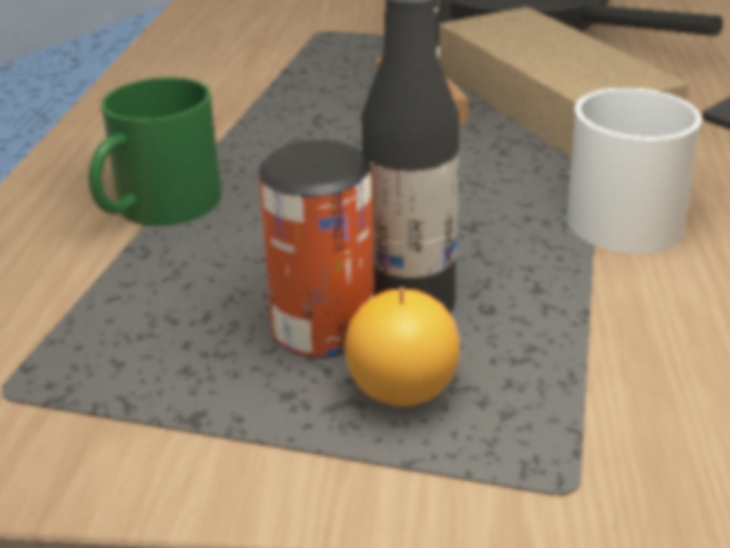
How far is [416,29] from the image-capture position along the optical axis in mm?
497

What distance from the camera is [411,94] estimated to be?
51.2cm

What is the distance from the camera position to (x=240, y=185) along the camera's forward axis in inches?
29.86

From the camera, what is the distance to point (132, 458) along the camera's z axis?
0.519m

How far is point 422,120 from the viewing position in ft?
1.696

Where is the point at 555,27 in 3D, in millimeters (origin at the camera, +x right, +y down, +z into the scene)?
(196, -253, 902)

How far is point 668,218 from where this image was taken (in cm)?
64.8

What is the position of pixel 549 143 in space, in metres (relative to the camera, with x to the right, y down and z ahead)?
(0.166, -0.119, 0.807)

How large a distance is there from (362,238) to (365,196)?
27 mm

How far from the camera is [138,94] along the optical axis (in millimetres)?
722

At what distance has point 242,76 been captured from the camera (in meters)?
0.957

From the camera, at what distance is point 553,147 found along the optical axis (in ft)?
2.624

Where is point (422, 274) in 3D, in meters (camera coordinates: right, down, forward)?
(0.036, -0.002, 0.575)
